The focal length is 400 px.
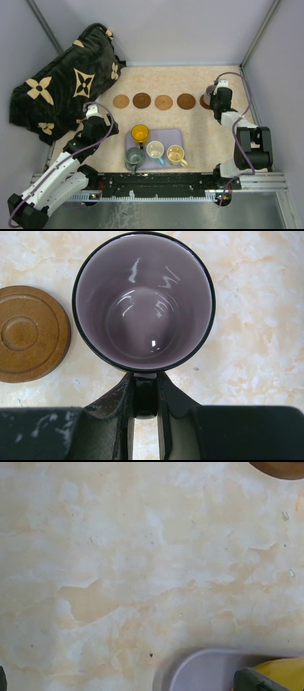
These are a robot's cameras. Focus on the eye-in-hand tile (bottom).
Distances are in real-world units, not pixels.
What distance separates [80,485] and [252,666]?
0.183 m

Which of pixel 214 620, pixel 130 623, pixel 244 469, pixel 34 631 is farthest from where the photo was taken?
pixel 244 469

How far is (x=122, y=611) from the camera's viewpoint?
27.9cm

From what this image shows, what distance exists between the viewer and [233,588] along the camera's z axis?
310mm

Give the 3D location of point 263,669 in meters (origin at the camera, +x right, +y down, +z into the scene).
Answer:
(0.078, 0.064, 0.275)

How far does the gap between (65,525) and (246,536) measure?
14.2 centimetres

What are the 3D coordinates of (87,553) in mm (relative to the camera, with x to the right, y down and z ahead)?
(-46, -16, 280)

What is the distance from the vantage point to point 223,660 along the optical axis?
0.952ft

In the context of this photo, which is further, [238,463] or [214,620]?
[238,463]

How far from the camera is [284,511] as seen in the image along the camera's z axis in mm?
338

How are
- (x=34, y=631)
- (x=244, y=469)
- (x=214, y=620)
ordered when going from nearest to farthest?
(x=34, y=631)
(x=214, y=620)
(x=244, y=469)

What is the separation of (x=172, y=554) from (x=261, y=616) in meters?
0.084

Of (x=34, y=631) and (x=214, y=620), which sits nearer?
(x=34, y=631)

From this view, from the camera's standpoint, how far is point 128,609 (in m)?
0.281

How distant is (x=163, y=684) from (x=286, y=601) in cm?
12.1

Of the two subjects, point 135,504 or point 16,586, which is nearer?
point 16,586

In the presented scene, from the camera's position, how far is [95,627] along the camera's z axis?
27.0cm

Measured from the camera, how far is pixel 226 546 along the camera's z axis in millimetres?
315

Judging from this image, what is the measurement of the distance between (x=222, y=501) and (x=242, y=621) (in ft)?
0.312

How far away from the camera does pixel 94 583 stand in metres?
0.277

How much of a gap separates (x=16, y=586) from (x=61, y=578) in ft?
0.101

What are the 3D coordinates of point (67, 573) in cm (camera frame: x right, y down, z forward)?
(-5.9, -0.2, 27.3)

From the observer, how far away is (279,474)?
0.340m
